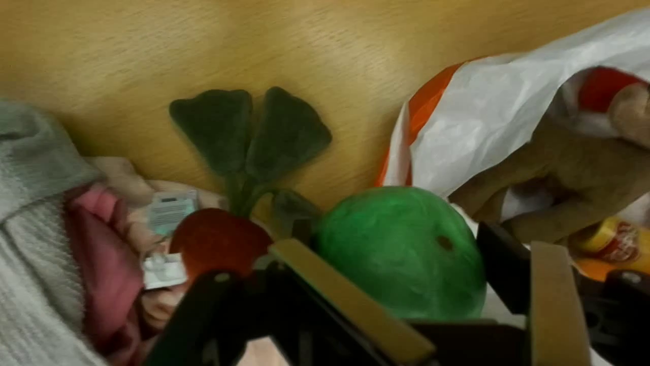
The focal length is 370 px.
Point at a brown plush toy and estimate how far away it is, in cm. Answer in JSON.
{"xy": [592, 169], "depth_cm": 27.0}
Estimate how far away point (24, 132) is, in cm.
26.0
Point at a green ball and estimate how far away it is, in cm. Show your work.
Position in the image: (396, 240)
Edge pixels: (345, 199), (482, 307)
Size in pixels = √((482 − 345)² + (307 − 199)²) = 174 px
Actual size ≈ 6.5 cm
Distance = focal length × actual size ÷ size in pixels = 370 × 6.5 ÷ 174 = 13.8 cm
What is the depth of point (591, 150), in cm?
27.3
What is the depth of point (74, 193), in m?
0.260
